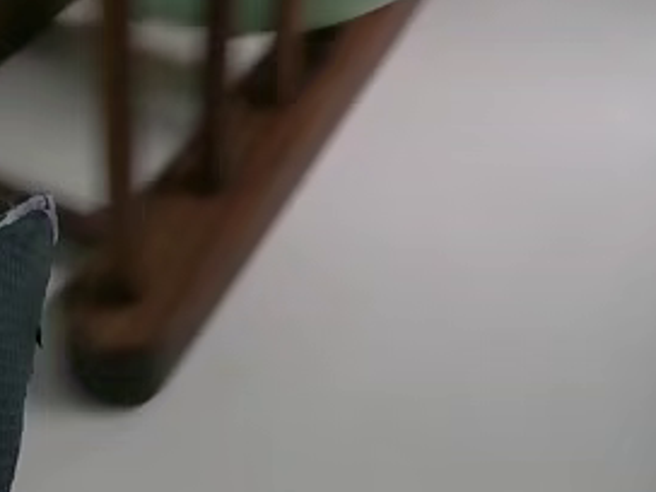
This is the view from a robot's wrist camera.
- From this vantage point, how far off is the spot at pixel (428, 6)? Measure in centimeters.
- 32.0 cm
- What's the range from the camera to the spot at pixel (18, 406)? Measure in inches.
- 3.6 in
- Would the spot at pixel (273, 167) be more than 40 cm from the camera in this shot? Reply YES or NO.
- NO
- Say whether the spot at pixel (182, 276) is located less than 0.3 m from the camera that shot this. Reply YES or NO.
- YES
